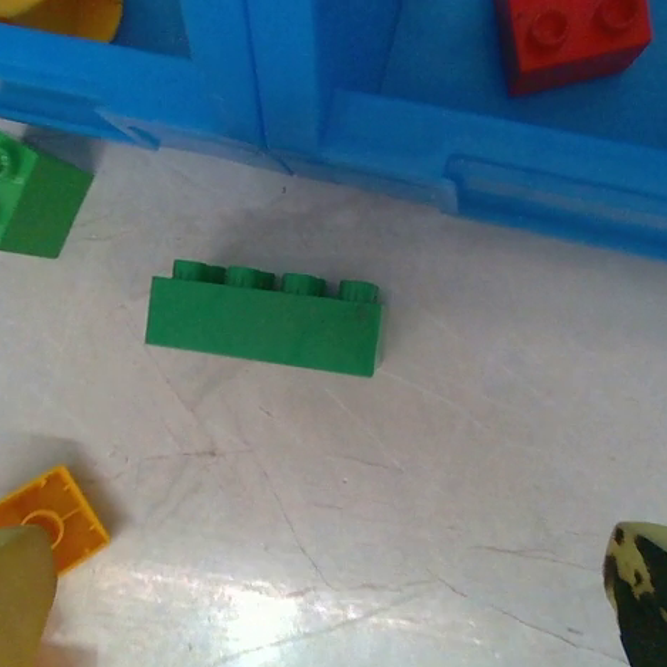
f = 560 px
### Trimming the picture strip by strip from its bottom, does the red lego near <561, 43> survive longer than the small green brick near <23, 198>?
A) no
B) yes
B

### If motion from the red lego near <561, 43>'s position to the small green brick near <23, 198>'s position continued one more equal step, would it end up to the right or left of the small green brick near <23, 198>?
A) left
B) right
A

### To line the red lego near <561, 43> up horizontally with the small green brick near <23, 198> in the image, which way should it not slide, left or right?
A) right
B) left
A

